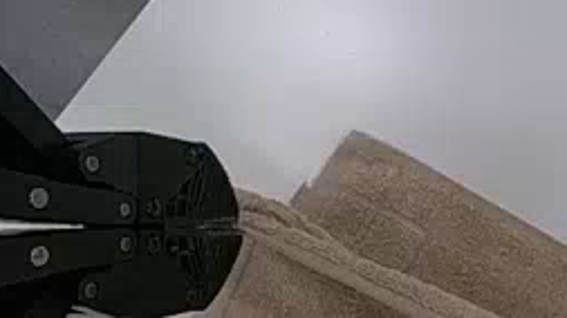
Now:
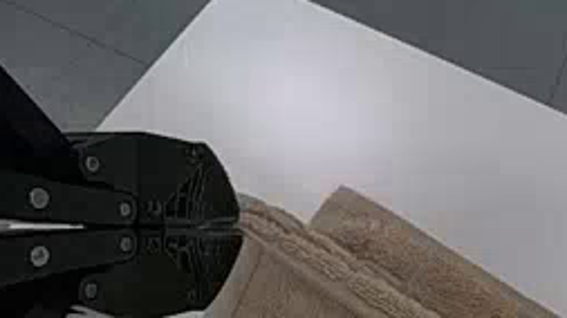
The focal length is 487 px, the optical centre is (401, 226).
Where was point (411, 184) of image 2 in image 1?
[431, 114]
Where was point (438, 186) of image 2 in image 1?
[459, 117]
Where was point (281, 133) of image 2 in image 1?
[294, 54]
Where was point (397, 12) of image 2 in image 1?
out of view
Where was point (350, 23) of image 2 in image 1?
out of view
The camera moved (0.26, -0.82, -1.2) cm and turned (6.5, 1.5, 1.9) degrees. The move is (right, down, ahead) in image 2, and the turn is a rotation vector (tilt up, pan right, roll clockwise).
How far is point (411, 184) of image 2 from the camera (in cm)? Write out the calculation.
Same point in image 1: (431, 114)
Lens distortion: small
Corrected for the turn = (431, 114) rotated by (-6.5, -1.5, -1.9) degrees = (415, 170)
Parallax in y = 170 - 184 = -14 px
Pixels from centre = 170 - 226 = -56 px
Depth = (focal length × move down - pixels from centre × move ahead) / parallax = (487 × (-0.82) - (-56) × (-1.2)) / (-14) = (-399.34 - 67.2) / (-14) = -466.54 / (-14) = 33.3 cm
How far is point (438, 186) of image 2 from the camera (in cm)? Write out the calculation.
Same point in image 1: (459, 117)
Lens distortion: small
Corrected for the turn = (459, 117) rotated by (-6.5, -1.5, -1.9) degrees = (442, 172)
Parallax in y = 172 - 186 = -14 px
Pixels from centre = 172 - 226 = -54 px
Depth = (focal length × move down - pixels from centre × move ahead) / parallax = (487 × (-0.82) - (-54) × (-1.2)) / (-14) = (-399.34 - 64.8) / (-14) = -464.14 / (-14) = 33.2 cm
